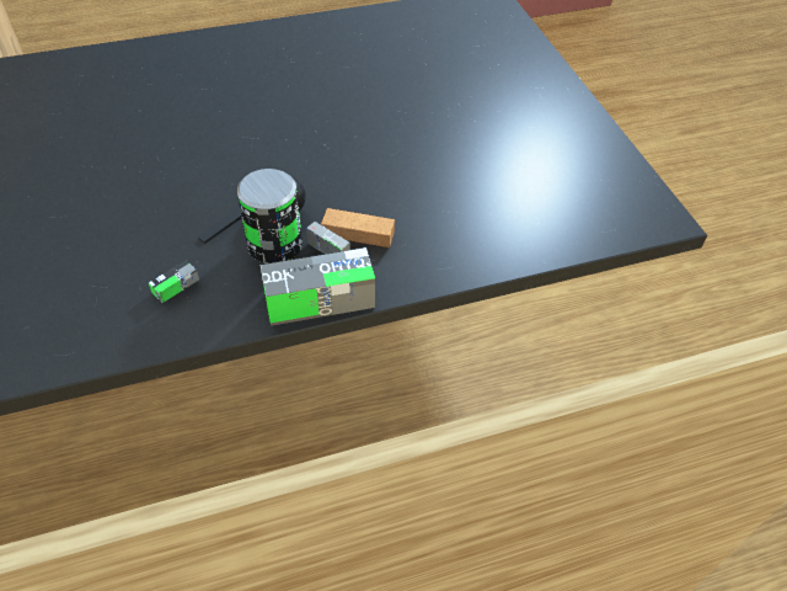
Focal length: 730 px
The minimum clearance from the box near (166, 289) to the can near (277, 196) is 3.0 inches.
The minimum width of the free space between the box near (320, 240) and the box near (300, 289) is 1.1 inches.
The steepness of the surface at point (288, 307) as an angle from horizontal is 90 deg.
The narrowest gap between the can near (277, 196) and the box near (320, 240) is 0.3 inches.
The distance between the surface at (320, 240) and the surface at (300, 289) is 4.8 inches.
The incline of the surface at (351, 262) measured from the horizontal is 0 deg.
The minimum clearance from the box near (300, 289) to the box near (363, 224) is 2.4 inches.
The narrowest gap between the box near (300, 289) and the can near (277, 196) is 1.8 inches.
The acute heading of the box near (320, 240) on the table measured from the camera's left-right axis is 38 deg.
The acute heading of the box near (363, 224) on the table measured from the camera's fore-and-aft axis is 79 deg.
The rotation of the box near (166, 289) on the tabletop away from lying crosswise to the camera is 45 deg.
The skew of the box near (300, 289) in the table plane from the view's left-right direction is 14 deg.
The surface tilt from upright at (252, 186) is 90 deg.
